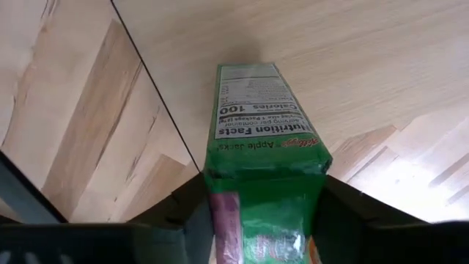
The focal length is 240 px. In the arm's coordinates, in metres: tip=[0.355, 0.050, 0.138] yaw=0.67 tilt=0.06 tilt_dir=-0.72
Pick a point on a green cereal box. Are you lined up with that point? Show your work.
Green cereal box: pixel (264, 140)
Spot straight below the gripper: (262, 172)
Offset right in the picture ~ -0.003 m
Offset up in the picture ~ 0.027 m
Picture right, in the arm's axes = (cos(yaw), sin(yaw)) = (cos(0.67), sin(0.67)) = (0.784, 0.621)
Picture up, in the arm's axes = (-sin(yaw), cos(yaw)) = (-0.621, 0.784)
Move = offset right * picture right + offset up * picture up = -0.003 * (0.784, 0.621) + 0.027 * (-0.621, 0.784) = (-0.019, 0.019) m
New position = tip + move = (0.355, 0.050) + (-0.019, 0.019) = (0.336, 0.069) m
Distance to move = sqrt((-0.019)**2 + 0.019**2) = 0.027 m
Lined up (within 0.02 m)? 0.027 >= 0.02, so no
